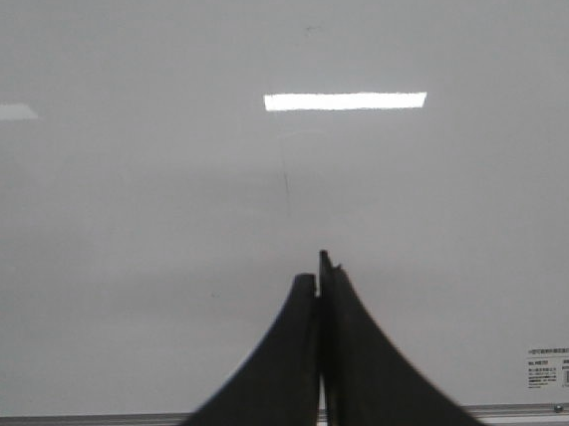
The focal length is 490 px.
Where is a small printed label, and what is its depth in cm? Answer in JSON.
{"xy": [568, 366], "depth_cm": 32.4}
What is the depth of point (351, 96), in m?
0.31
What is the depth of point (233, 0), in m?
0.30
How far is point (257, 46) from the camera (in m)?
0.30
